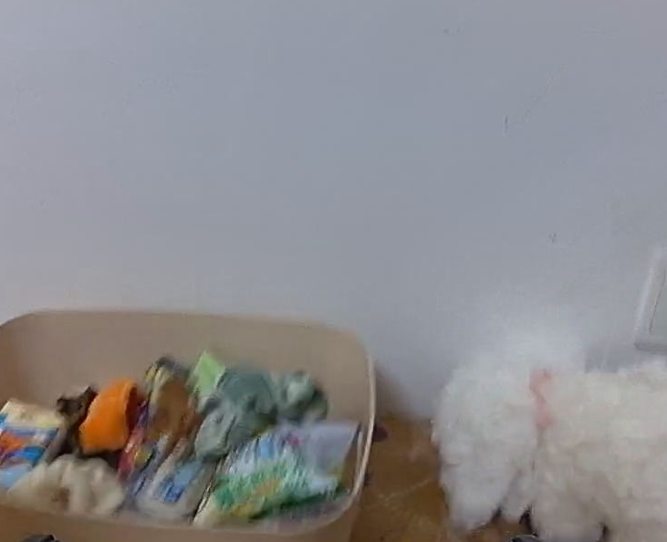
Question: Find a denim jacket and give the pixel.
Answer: I don't see the denim jacket anywhere in the frame.

